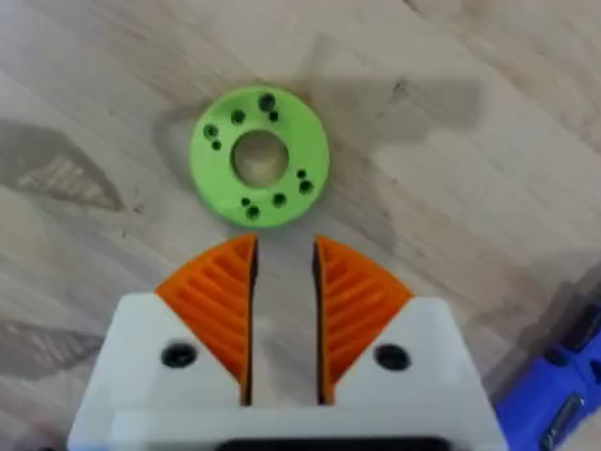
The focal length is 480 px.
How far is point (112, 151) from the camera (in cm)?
31.8
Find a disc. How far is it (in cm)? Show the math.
Position in the image: (260, 157)
Endpoints: (259, 86), (259, 226)
Size in the image = 226 - 86 = 140 px
True size: about 8.8 cm
Depth = focal length * true size / size in the image = 480 * 8.8 / 140 = 30.2 cm
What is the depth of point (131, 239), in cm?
33.4
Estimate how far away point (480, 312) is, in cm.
34.8
